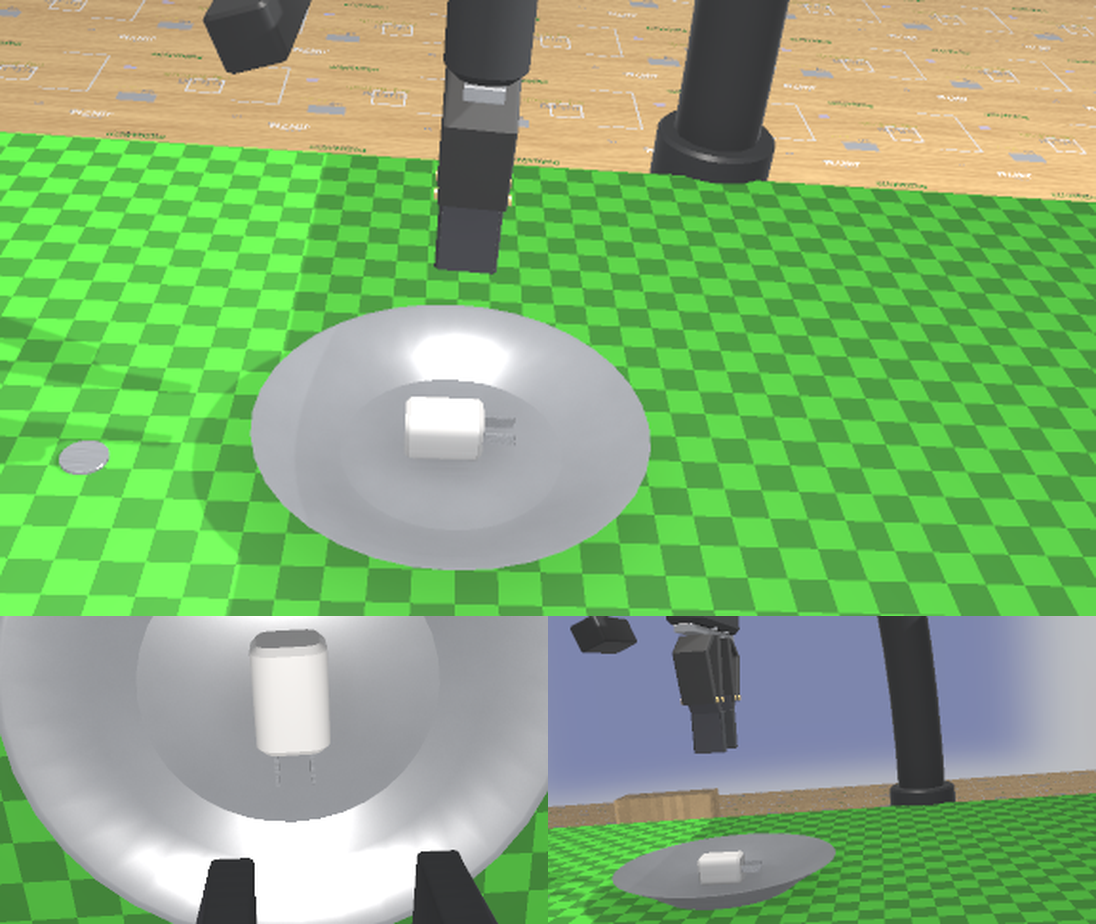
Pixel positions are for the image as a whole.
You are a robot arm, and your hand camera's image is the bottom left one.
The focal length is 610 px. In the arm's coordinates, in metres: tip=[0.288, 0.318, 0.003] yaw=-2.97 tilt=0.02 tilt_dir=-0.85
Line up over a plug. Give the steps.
Plug: pixel (291, 694)
Going straight down, the gripper lands at: (309, 718)
Gap right in the image: about -0.007 m
Gap up in the image: about 0.009 m
Image right, in the arm's axes = (cos(yaw), sin(yaw)) = (cos(-2.97), sin(-2.97)) = (-0.985, -0.171)
Image up, in the arm's axes = (-sin(yaw), cos(yaw)) = (0.171, -0.985)
Move = gap right * image right + gap up * image up = -0.007 * (-0.985, -0.171) + 0.009 * (0.171, -0.985) = (0.008, -0.008) m
Goal = tip + move = (0.288, 0.318) + (0.008, -0.008) = (0.296, 0.310) m
Distance to move = sqrt(0.008^2 + (-0.008)^2) = 0.011 m
Lined up already (within 0.02 m)? 0.011 < 0.02, so yes
